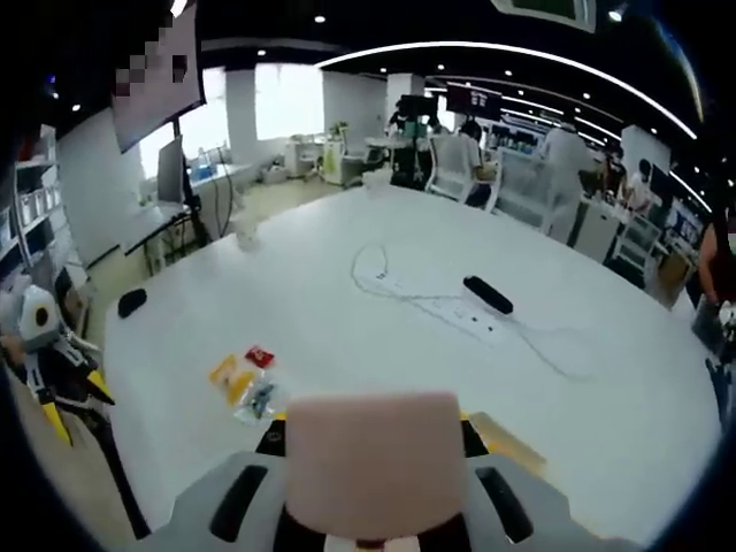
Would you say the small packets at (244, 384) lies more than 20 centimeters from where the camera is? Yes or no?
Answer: yes
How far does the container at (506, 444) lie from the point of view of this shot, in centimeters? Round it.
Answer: 20
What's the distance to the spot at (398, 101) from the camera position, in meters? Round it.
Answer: 3.12
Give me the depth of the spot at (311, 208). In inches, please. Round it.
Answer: 31
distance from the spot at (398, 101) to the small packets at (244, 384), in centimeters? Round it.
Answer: 425
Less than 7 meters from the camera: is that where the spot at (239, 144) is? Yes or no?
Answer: yes
